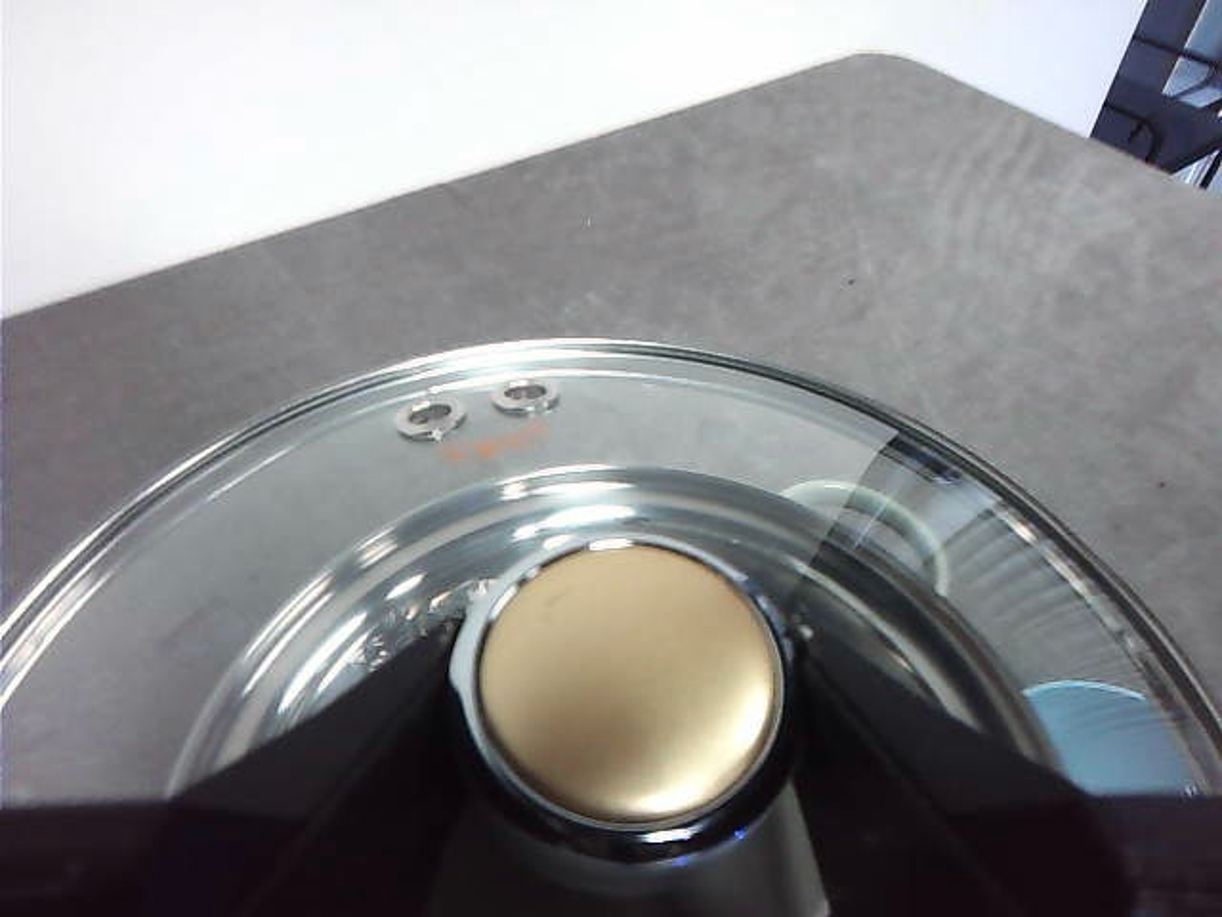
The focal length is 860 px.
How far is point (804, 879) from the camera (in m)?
0.122
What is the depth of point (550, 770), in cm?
9.4
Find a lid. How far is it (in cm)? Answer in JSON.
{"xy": [375, 514], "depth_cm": 18.4}
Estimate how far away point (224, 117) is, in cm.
57.8
